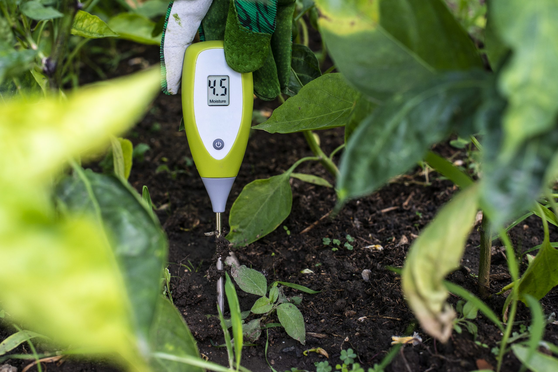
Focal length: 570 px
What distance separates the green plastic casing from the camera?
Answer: 454 mm
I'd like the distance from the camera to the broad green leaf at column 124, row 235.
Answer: 303 mm
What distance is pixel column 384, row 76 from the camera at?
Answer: 324 mm
